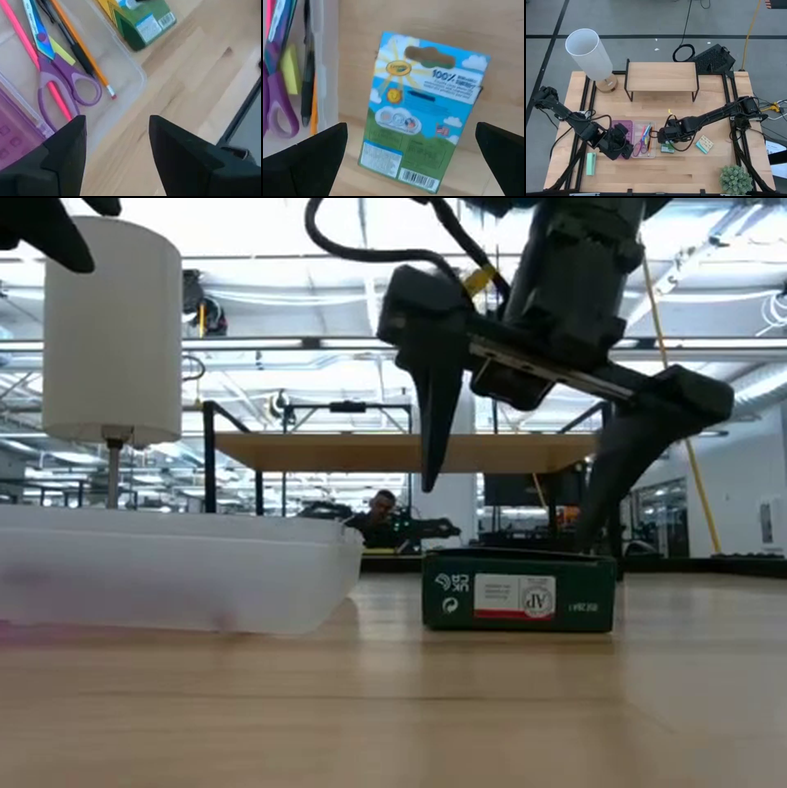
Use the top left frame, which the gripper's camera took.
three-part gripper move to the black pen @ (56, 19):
60 mm left, 39 mm up, 182 mm forward
